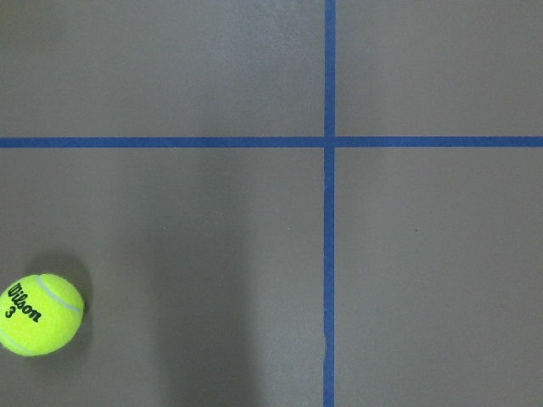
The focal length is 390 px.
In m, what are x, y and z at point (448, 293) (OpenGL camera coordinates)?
(0.168, -0.087, -0.371)

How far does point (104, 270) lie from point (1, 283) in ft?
0.339

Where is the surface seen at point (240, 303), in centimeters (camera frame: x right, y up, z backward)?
(-3.0, -9.7, -37.5)

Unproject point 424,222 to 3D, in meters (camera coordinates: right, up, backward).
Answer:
(0.146, -0.020, -0.373)

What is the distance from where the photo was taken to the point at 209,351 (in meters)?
0.374

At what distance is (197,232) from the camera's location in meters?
0.377

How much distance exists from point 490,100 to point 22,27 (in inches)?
18.27

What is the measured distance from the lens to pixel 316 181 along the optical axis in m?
0.376

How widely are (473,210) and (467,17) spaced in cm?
18.7

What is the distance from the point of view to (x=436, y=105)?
0.375 meters

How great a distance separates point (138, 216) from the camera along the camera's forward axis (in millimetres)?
379

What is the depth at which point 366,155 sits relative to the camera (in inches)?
14.79

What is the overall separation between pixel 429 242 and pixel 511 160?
0.110 m

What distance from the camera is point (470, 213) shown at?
0.372 metres

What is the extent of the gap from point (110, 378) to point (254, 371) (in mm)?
138

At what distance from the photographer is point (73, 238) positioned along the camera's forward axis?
379 mm

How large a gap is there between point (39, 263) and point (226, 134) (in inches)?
8.68

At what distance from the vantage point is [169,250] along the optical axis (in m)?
0.377
